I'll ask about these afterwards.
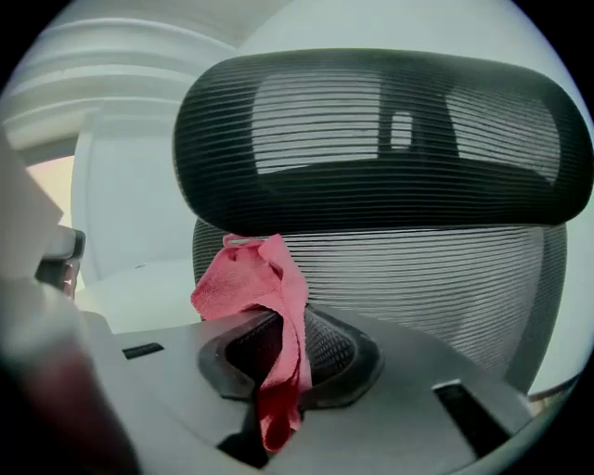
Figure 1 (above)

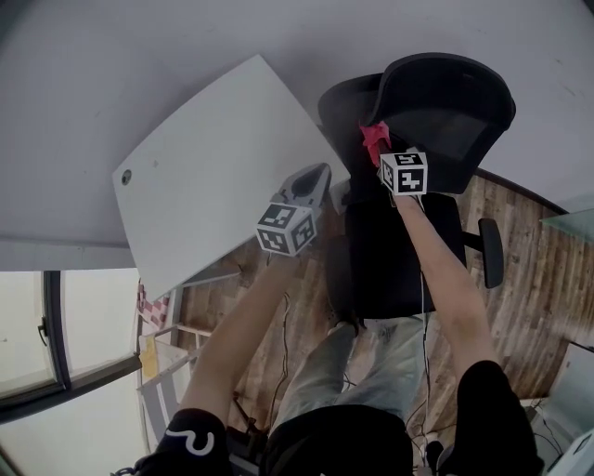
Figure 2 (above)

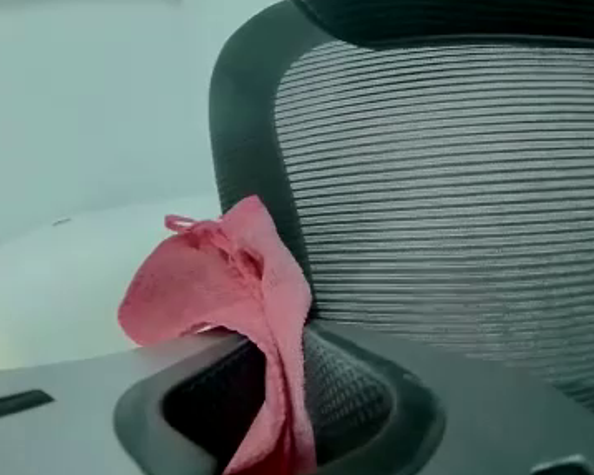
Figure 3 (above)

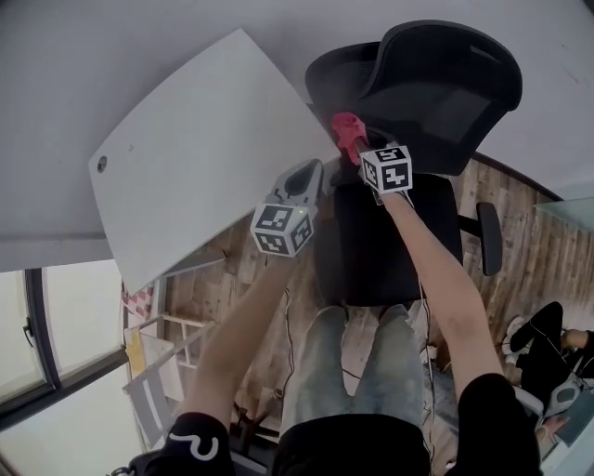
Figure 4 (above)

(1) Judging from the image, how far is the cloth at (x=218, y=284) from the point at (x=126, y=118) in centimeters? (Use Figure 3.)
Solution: 99.5 cm
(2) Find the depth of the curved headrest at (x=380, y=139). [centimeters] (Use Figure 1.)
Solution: 6.5 cm
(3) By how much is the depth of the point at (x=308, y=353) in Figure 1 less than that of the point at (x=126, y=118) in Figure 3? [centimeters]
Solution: 67.0 cm
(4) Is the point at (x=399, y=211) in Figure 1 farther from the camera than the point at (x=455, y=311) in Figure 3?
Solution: no
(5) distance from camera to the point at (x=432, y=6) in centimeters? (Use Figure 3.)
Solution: 6.7 cm
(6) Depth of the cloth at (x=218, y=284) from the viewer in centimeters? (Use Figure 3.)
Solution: 11.1 cm
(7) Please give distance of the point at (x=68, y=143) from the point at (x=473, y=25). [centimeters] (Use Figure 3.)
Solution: 106.6 cm
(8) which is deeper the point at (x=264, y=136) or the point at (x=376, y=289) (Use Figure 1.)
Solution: the point at (x=376, y=289)
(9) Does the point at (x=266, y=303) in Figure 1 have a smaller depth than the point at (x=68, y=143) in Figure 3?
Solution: yes
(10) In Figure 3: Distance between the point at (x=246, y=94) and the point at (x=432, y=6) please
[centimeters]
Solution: 12.2 cm
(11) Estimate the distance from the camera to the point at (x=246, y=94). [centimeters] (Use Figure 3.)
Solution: 14.9 cm
